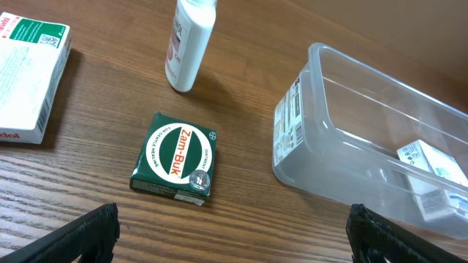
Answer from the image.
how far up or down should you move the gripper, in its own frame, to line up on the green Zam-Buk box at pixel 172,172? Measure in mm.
39 millimeters down.
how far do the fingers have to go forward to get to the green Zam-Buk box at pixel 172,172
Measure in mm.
84 millimeters.
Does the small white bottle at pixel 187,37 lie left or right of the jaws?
Left.
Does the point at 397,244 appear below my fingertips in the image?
Yes.
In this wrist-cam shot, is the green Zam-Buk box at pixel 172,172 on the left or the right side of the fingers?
Left.
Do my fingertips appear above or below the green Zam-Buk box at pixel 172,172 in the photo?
Below.
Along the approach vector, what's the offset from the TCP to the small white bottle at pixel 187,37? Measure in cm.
15.6 centimeters.
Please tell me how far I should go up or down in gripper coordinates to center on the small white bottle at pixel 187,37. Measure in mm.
55 millimeters up.
